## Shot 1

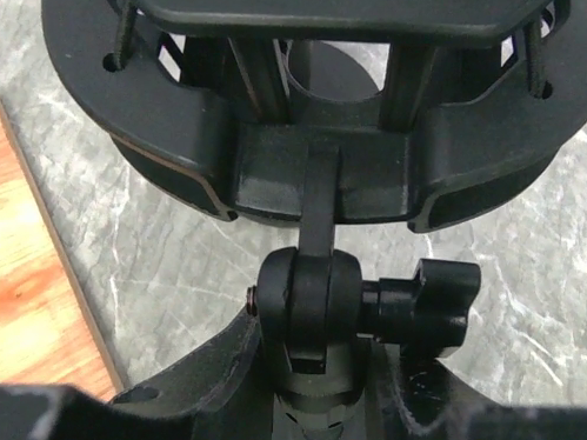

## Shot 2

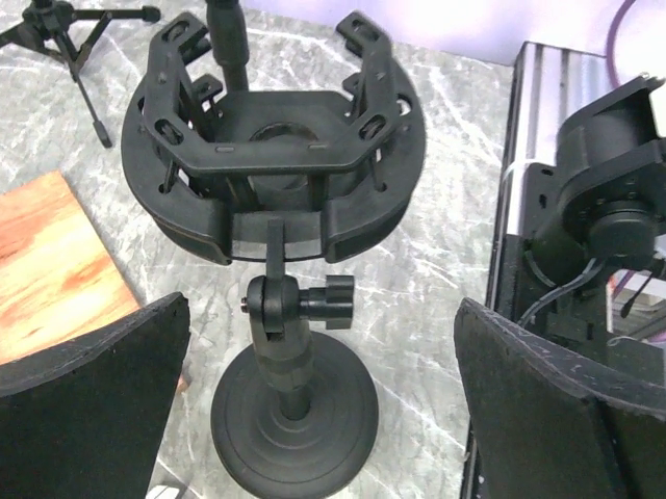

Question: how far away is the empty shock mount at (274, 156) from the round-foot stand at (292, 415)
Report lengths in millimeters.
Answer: 190mm

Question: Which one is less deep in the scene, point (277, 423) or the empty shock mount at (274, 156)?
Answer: the empty shock mount at (274, 156)

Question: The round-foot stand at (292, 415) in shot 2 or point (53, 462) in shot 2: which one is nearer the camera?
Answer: point (53, 462) in shot 2

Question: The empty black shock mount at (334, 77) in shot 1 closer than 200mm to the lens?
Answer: no

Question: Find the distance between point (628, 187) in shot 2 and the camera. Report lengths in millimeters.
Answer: 235mm

